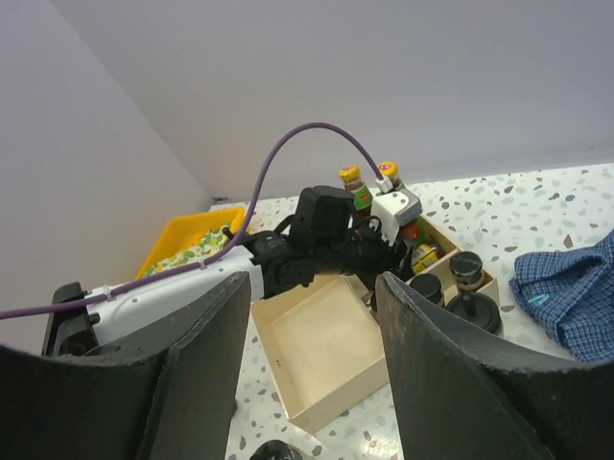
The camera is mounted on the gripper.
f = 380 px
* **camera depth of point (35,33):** 28.9 inches.
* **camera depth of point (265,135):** 33.9 inches.
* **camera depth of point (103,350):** 3.0 inches.
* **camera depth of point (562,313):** 17.5 inches.
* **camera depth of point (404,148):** 30.3 inches.
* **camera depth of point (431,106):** 26.8 inches.
